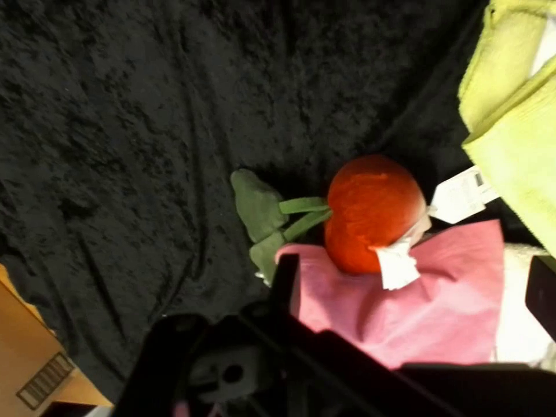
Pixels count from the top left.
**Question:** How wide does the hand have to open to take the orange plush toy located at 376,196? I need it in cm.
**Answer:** Around 7.6 cm.

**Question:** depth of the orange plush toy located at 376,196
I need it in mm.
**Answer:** Around 266 mm.

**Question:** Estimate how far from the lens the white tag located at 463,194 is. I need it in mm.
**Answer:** Around 301 mm.

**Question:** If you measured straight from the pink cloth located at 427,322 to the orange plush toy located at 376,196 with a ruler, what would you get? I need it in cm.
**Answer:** Around 9.8 cm.

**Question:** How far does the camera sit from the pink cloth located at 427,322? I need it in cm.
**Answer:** Around 29.3 cm.

